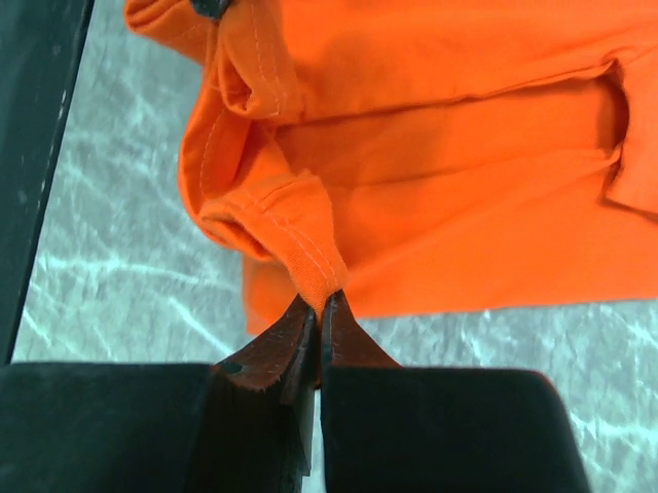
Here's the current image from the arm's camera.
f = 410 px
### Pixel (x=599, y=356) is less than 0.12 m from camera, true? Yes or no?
No

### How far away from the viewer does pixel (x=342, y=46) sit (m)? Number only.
0.253

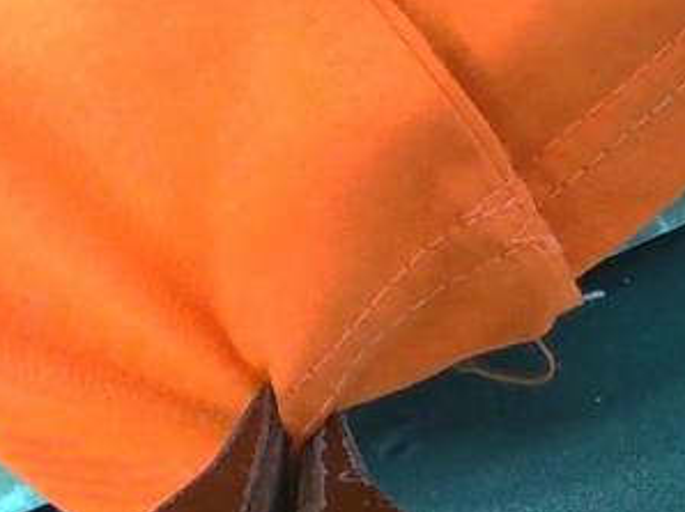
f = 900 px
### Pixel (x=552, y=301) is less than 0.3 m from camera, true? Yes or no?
Yes

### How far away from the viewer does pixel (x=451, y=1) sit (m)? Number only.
0.121

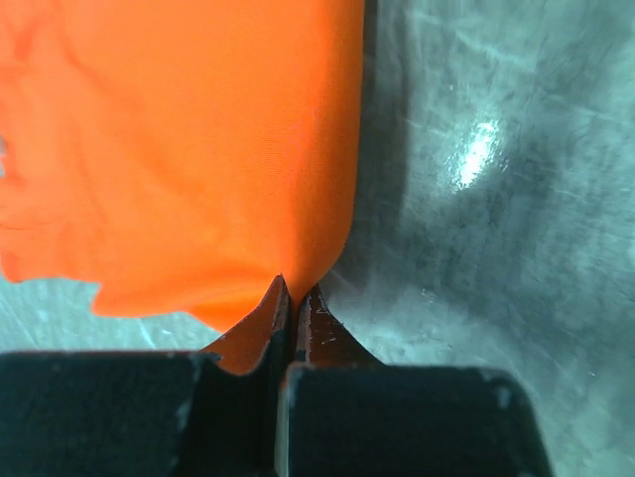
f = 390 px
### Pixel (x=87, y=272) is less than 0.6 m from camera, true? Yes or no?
Yes

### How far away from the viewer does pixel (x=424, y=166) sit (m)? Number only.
0.141

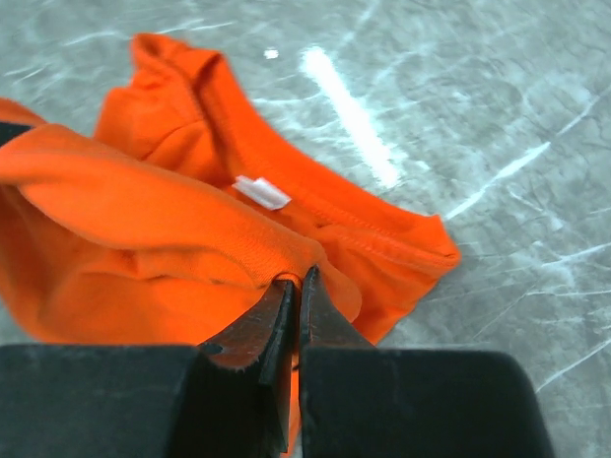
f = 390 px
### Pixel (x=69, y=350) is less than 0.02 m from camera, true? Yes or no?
No

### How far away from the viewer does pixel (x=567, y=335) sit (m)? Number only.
0.213

